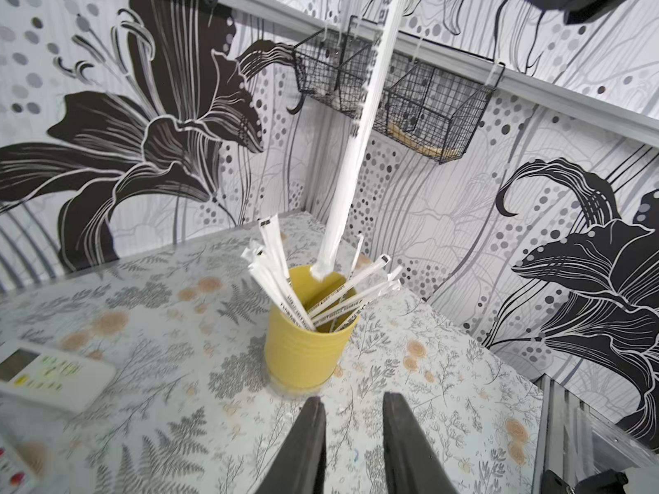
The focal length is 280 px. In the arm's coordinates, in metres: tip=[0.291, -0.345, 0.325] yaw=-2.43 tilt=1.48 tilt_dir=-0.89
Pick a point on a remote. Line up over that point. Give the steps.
Remote: pixel (40, 377)
Where the gripper would land: below the picture
Offset right in the picture ≈ -0.279 m
Offset up in the picture ≈ 0.145 m
Picture right, in the arm's axes = (cos(yaw), sin(yaw)) = (cos(-2.43), sin(-2.43)) = (-0.757, -0.653)
Picture up, in the arm's axes = (-sin(yaw), cos(yaw)) = (0.653, -0.757)
Move = offset right × picture right + offset up × picture up = -0.279 × (-0.757, -0.653) + 0.145 × (0.653, -0.757) = (0.306, 0.072) m
Target = tip + move = (0.291, -0.345) + (0.306, 0.072) = (0.597, -0.273) m
Length of the move = √(0.306² + 0.072²) = 0.314 m
Lined up before the move (within 0.02 m)? 0.314 ≥ 0.02, so no
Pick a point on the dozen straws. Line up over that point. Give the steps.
Dozen straws: pixel (282, 278)
Where the gripper would land: below the picture
Offset right in the picture ≈ -0.042 m
Offset up in the picture ≈ 0.195 m
Picture right, in the arm's axes = (cos(yaw), sin(yaw)) = (cos(-2.43), sin(-2.43)) = (-0.757, -0.653)
Picture up, in the arm's axes = (-sin(yaw), cos(yaw)) = (0.653, -0.757)
Move = offset right × picture right + offset up × picture up = -0.042 × (-0.757, -0.653) + 0.195 × (0.653, -0.757) = (0.159, -0.120) m
Target = tip + move = (0.291, -0.345) + (0.159, -0.120) = (0.450, -0.465) m
Length of the move = √(0.159² + (-0.120)²) = 0.199 m
Lined up before the move (within 0.02 m)? 0.199 ≥ 0.02, so no
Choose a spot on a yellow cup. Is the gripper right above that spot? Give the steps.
Yellow cup: pixel (301, 355)
Where the gripper would land: below the picture
Offset right in the picture ≈ 0.001 m
Offset up in the picture ≈ 0.165 m
Picture right, in the arm's axes = (cos(yaw), sin(yaw)) = (cos(-2.43), sin(-2.43)) = (-0.757, -0.653)
Picture up, in the arm's axes = (-sin(yaw), cos(yaw)) = (0.653, -0.757)
Move = offset right × picture right + offset up × picture up = 0.001 × (-0.757, -0.653) + 0.165 × (0.653, -0.757) = (0.107, -0.126) m
Target = tip + move = (0.291, -0.345) + (0.107, -0.126) = (0.398, -0.471) m
Length of the move = √(0.107² + (-0.126)²) = 0.165 m
Lined up (within 0.02 m)? 0.165 ≥ 0.02, so no
